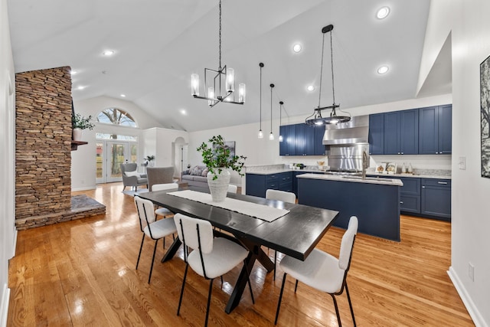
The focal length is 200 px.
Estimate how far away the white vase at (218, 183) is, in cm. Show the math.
Edges: (217, 168), (217, 202)
Physical size ~ 36.4 cm
Size in the image = 202 - 168 = 34 px
Depth = focal length * physical size / size in the image = 200 * 36.4 / 34 = 214.1 cm
